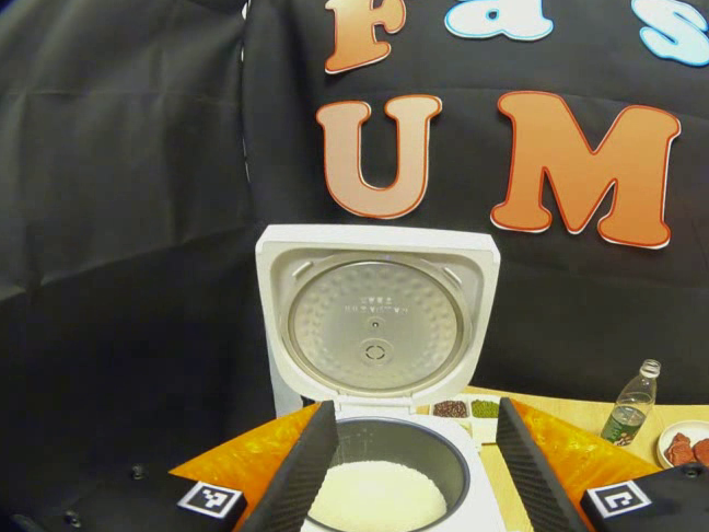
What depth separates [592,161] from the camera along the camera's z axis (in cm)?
51.7

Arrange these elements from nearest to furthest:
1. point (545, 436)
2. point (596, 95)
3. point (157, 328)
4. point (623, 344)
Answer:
1. point (545, 436)
2. point (596, 95)
3. point (623, 344)
4. point (157, 328)

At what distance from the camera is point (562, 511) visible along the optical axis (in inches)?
2.18

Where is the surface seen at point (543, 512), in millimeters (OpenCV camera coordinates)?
(51, 84, 67)

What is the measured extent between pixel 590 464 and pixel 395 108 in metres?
0.821

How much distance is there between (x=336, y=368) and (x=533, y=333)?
0.473m

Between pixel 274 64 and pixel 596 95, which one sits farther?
pixel 274 64

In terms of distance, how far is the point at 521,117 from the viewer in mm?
576

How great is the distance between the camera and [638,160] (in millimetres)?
460

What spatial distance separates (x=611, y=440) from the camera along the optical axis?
1.238 feet

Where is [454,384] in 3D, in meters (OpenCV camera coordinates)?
(0.123, 0.173, 0.408)

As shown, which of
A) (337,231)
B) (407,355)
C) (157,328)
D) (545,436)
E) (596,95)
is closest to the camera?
(545,436)

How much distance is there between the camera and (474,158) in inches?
25.97

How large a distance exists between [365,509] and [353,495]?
0.104 feet

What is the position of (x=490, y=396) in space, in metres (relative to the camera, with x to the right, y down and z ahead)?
(0.282, 0.321, 0.659)

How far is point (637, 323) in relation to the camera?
520mm

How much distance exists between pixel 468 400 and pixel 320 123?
86.1 centimetres

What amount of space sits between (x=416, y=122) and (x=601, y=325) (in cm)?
64.2

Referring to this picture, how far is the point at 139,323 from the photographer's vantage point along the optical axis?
0.680 metres

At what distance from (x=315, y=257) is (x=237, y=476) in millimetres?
288

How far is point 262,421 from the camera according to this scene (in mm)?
1149

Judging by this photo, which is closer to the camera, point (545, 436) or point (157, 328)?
point (545, 436)

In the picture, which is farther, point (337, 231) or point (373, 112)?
point (373, 112)
